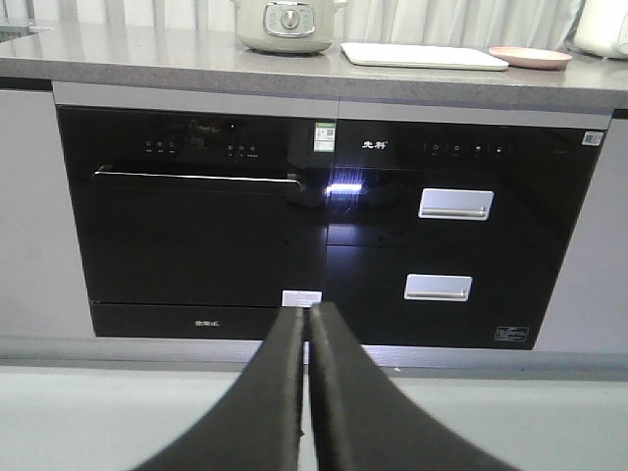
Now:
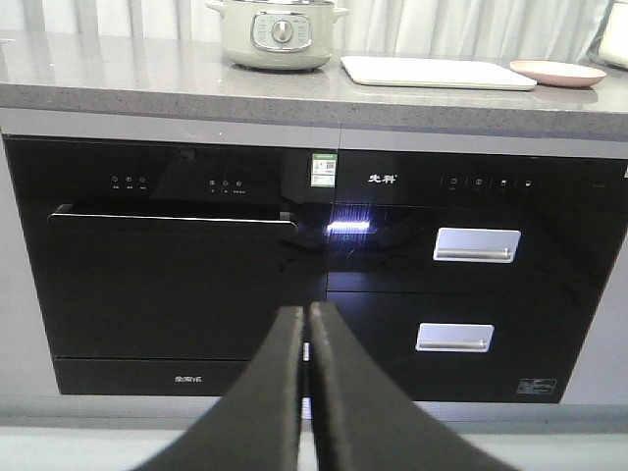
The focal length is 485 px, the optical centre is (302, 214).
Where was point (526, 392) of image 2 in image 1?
[502, 338]
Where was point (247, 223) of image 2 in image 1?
[259, 181]
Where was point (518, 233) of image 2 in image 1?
[491, 193]
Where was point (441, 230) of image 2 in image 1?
[424, 190]
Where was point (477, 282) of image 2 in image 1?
[457, 237]
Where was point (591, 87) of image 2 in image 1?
[557, 69]
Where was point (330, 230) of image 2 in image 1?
[329, 190]
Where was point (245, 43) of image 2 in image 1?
[258, 29]
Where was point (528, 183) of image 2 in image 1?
[499, 150]
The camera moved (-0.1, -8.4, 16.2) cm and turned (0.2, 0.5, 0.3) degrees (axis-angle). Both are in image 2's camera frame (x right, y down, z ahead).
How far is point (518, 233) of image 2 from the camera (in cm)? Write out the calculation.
Same point in image 1: (491, 193)
Lens distortion: small
Corrected for the turn = (491, 193) rotated by (-0.2, -0.5, -0.3) degrees = (486, 194)
Disparity in y = 194 - 233 = -39 px
Pixels from centre = 194 - 214 = -20 px
Depth = (focal length × move down - pixels from centre × move ahead) / disparity = (485 × (-8.4) - (-20) × 16.2) / (-39) = (-4074 - (-324)) / (-39) = -3750 / (-39) = 96.2 cm
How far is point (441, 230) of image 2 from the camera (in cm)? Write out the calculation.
Same point in image 1: (424, 190)
Lens distortion: small
Corrected for the turn = (424, 190) rotated by (-0.2, -0.5, -0.3) degrees = (419, 191)
Disparity in y = 191 - 230 = -39 px
Pixels from centre = 191 - 214 = -23 px
Depth = (focal length × move down - pixels from centre × move ahead) / disparity = (485 × (-8.4) - (-23) × 16.2) / (-39) = (-4074 - (-372.6)) / (-39) = -3701.4 / (-39) = 94.9 cm
